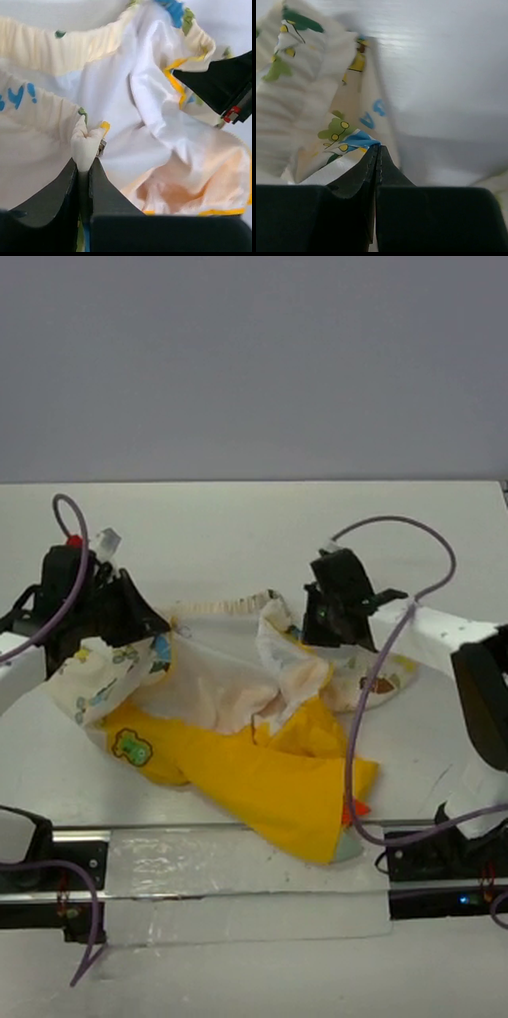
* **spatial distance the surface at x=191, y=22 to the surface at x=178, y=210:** 22.9 centimeters.
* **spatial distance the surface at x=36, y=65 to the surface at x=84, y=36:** 5.9 centimeters.
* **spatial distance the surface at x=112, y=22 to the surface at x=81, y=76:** 7.8 centimeters.
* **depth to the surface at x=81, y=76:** 29.2 centimeters.
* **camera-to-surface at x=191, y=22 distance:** 35.7 centimeters.
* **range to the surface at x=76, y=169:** 12.0 centimeters.
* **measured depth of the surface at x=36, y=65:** 25.6 centimeters.
